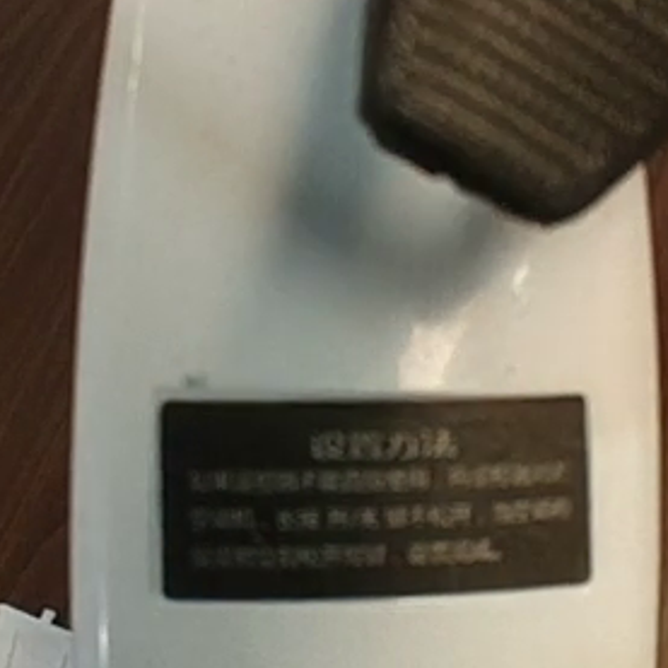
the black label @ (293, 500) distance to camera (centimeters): 6.5
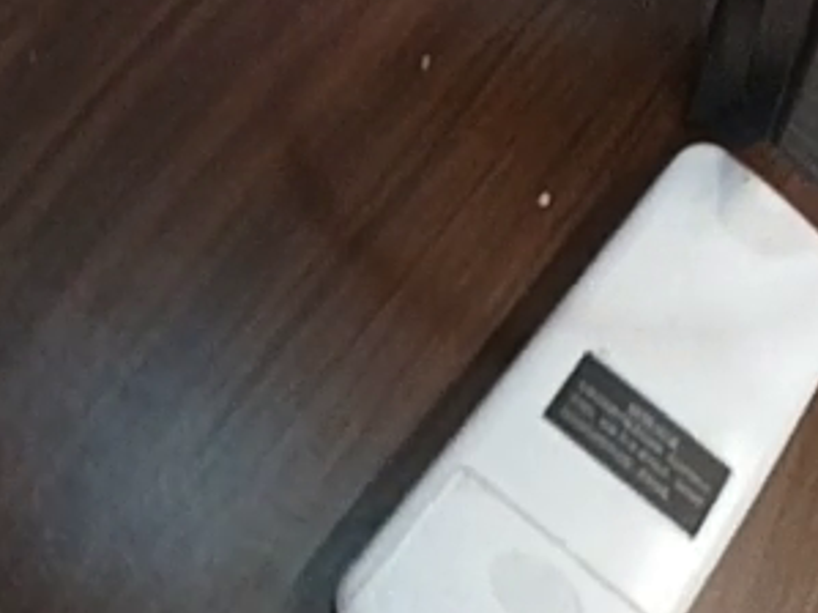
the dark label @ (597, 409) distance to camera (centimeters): 16.7
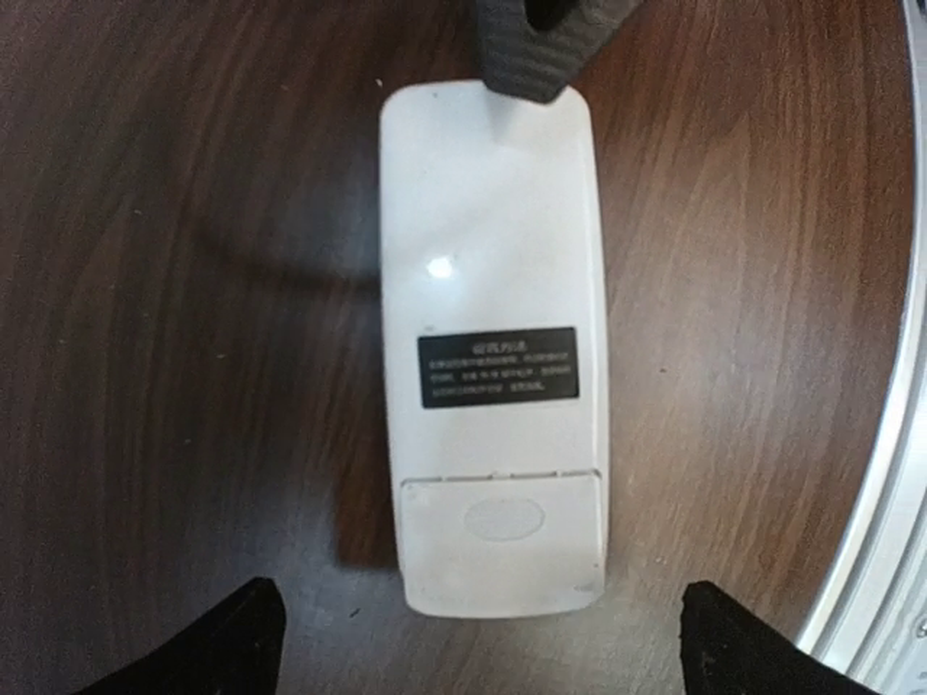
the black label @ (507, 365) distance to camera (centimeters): 11.2
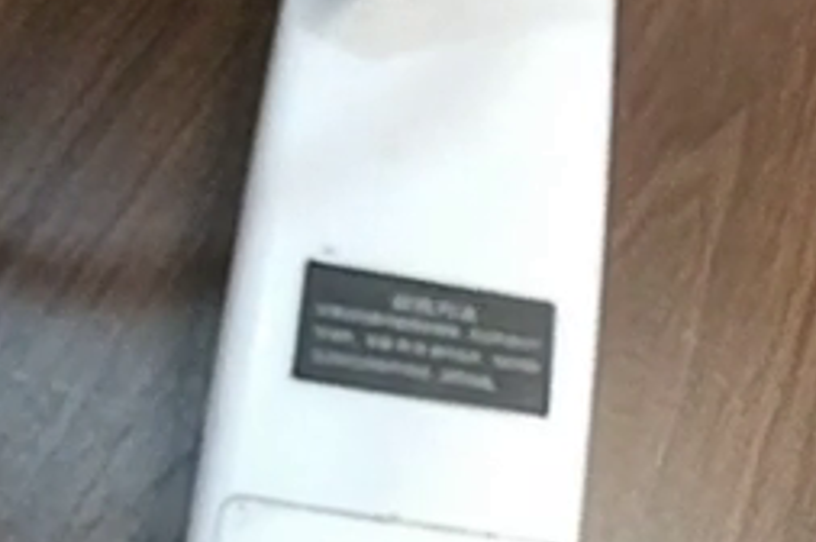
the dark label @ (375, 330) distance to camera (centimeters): 14.8
